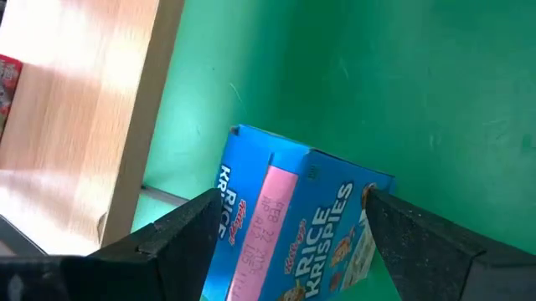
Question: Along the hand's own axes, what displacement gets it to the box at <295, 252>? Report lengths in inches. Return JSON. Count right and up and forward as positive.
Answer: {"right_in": 0.0, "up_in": -0.5, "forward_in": -0.6}

